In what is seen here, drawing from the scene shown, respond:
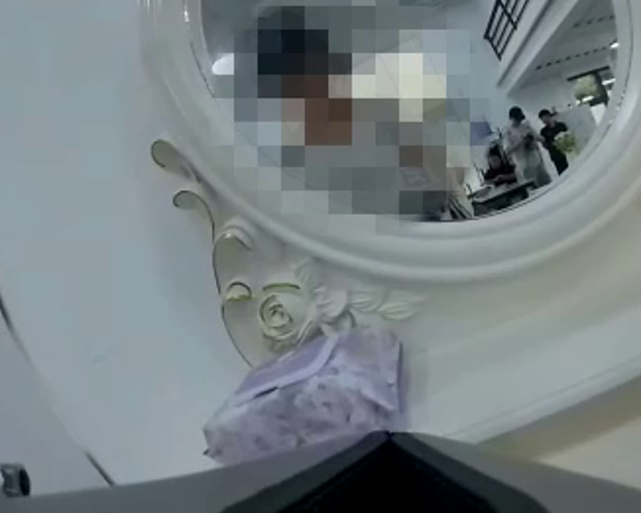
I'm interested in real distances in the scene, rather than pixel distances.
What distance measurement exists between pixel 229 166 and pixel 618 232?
357 mm

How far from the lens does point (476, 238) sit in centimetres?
21.6

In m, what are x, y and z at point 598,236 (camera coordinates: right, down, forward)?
(0.229, -0.023, 0.180)

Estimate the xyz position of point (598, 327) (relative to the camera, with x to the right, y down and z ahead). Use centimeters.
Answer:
(20.3, 5.0, 15.4)

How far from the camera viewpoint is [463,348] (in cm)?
24.3

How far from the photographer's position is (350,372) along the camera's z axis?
19.0 centimetres

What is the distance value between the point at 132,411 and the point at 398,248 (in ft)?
1.913

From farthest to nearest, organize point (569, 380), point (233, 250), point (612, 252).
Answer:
point (233, 250) → point (612, 252) → point (569, 380)

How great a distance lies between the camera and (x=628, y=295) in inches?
6.39

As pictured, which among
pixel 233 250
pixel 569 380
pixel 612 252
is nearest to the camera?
pixel 569 380

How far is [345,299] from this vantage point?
28.2 cm

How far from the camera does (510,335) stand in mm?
221

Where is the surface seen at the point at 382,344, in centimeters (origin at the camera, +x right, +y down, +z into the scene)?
(5.1, 7.6, 24.1)

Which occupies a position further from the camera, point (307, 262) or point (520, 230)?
point (307, 262)

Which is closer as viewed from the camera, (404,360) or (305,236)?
(404,360)

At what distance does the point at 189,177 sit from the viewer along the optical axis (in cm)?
30.8

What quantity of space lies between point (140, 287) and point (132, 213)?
10.3 centimetres

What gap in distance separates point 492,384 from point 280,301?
19.9cm

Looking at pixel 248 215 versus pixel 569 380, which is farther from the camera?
pixel 248 215

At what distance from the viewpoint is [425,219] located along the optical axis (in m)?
0.242

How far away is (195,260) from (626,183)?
45.6 centimetres

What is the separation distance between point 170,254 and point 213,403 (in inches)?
8.91

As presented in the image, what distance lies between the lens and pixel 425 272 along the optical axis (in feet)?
0.775
